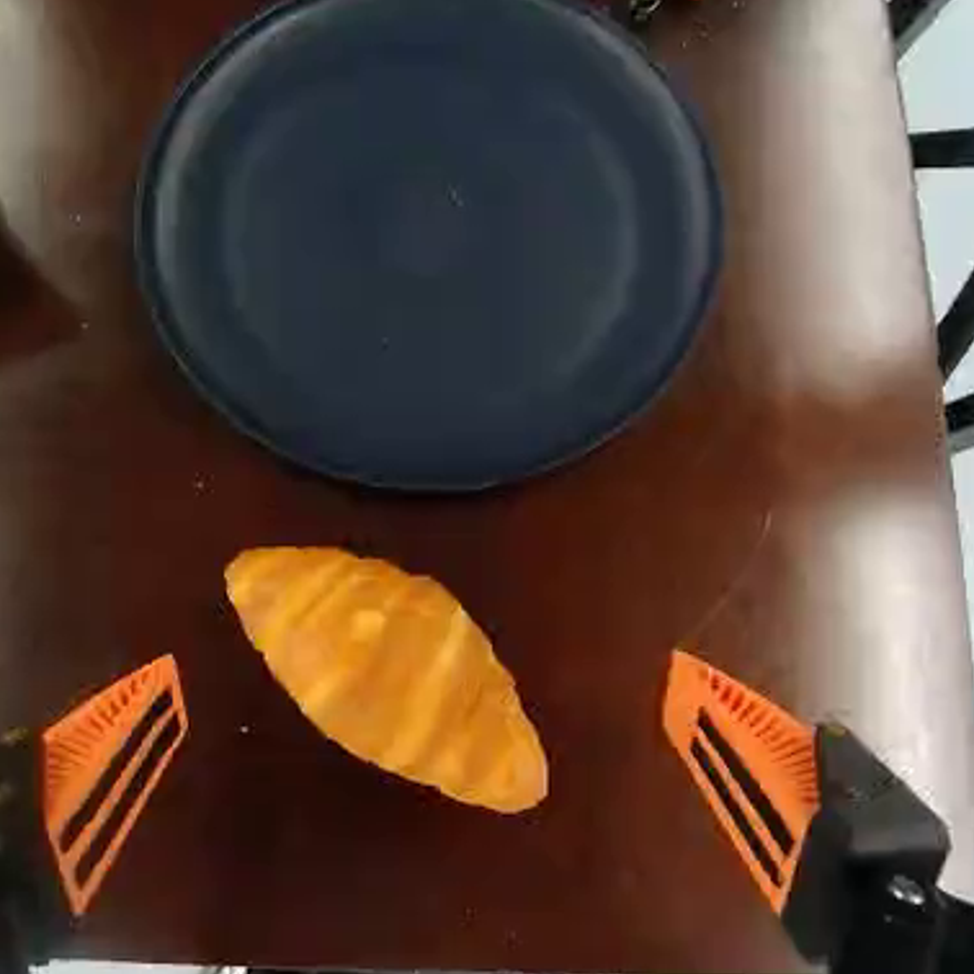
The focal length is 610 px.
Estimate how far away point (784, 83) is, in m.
0.305
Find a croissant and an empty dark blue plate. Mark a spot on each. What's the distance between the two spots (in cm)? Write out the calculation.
Croissant: at (390, 676), depth ≈ 21.2 cm
Empty dark blue plate: at (429, 225), depth ≈ 29.0 cm
Offset in the image plane ≈ 19.7 cm
Depth offset = 29.0 - 21.2 = 7.8 cm
Straight-line distance = sqrt(offset in the image plane^2 + depth offset^2) = sqrt(19.7^2 + 7.8^2) = 21.2 cm
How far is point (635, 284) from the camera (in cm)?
28.0
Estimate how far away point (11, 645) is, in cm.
25.7
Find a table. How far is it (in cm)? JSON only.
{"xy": [91, 573], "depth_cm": 26.3}
